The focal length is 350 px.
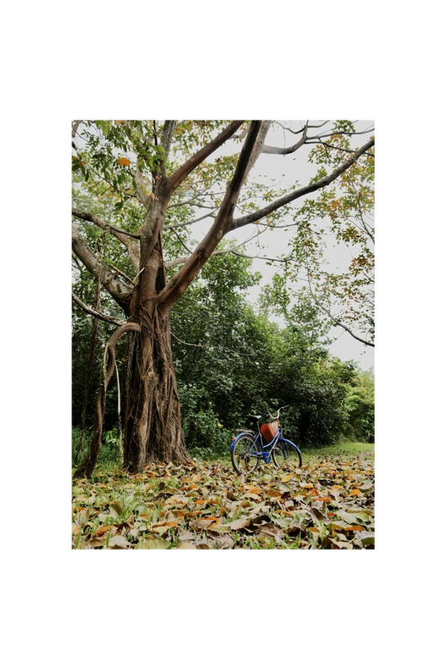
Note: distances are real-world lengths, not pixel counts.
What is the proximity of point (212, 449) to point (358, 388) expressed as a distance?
13.8ft

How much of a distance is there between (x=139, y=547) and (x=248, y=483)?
5.05ft

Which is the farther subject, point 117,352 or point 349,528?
point 117,352

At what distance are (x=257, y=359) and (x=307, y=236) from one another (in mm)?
2289

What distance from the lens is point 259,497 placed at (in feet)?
5.93

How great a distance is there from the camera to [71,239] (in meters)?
3.65

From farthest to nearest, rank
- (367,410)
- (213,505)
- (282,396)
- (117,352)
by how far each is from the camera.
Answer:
(367,410)
(282,396)
(117,352)
(213,505)

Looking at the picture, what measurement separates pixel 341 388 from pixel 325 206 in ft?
11.6

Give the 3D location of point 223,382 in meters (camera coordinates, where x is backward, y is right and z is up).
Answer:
(-5.70, 0.00, -0.76)

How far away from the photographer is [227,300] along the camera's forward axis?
6291 mm

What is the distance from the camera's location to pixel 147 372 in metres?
3.39

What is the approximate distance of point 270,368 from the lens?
641cm

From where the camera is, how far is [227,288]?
632 cm

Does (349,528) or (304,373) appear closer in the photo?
(349,528)

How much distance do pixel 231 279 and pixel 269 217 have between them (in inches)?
58.7

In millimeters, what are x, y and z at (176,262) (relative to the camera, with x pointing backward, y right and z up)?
(-4782, -647, 995)

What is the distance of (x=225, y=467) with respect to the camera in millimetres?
3839

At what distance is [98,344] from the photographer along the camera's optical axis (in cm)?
545

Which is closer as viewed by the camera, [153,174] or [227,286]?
[153,174]

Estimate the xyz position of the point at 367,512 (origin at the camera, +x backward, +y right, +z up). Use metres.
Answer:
(-1.45, 0.59, -0.73)

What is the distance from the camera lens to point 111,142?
6.89ft

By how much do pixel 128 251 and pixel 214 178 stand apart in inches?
67.0

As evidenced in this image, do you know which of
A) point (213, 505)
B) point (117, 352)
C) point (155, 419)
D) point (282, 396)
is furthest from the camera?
point (282, 396)
